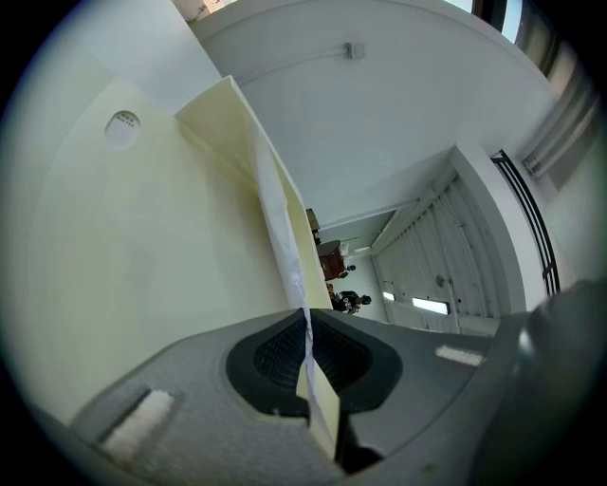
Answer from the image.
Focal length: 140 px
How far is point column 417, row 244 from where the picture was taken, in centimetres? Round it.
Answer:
254 cm
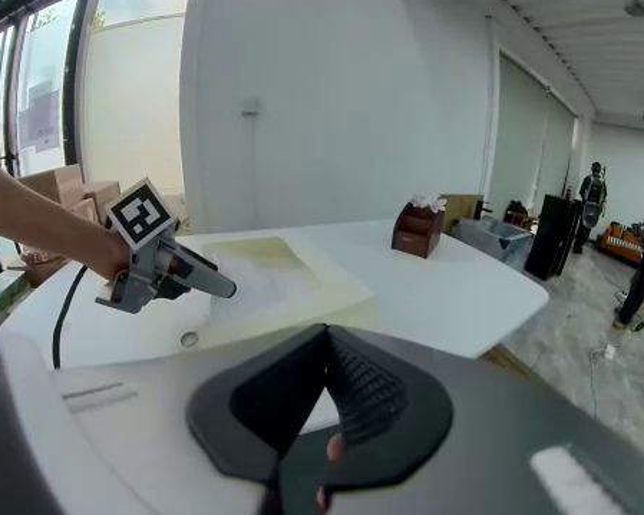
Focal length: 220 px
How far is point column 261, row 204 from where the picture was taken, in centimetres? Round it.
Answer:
119 cm
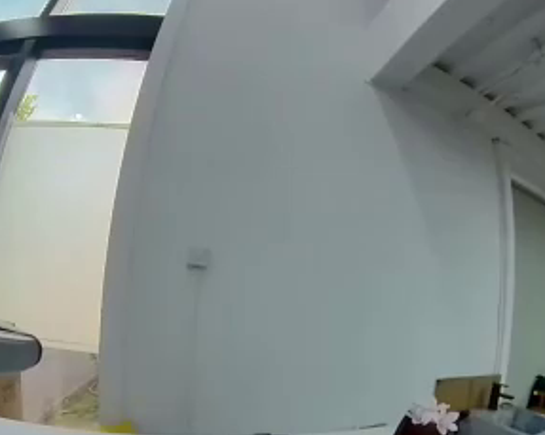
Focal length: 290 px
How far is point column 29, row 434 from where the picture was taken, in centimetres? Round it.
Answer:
38 cm
